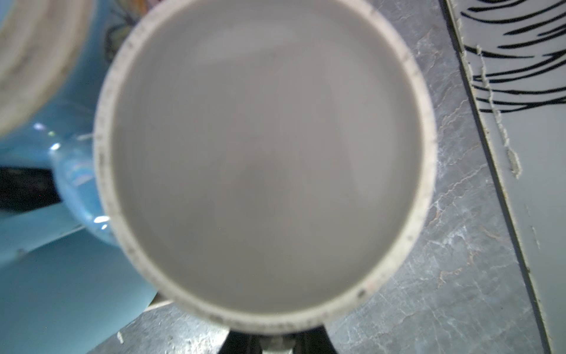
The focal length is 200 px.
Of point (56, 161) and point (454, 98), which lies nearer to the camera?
Point (56, 161).
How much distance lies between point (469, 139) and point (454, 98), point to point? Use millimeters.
Around 36 mm.
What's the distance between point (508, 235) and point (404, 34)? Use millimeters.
Around 190 mm.
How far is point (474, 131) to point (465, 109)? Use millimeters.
Around 20 mm.
